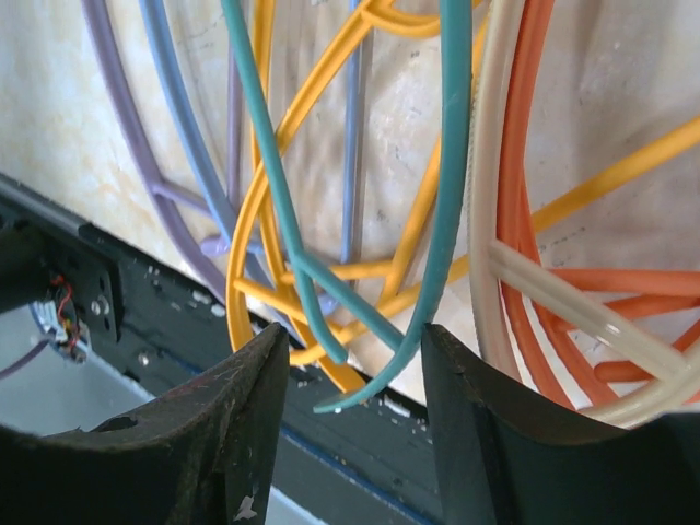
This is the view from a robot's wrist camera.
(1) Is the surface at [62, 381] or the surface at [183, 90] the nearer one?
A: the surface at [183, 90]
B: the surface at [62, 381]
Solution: A: the surface at [183, 90]
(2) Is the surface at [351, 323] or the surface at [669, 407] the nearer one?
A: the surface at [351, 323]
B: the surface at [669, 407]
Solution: B: the surface at [669, 407]
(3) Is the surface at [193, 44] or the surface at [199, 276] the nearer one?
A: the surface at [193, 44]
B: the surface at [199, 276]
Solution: A: the surface at [193, 44]
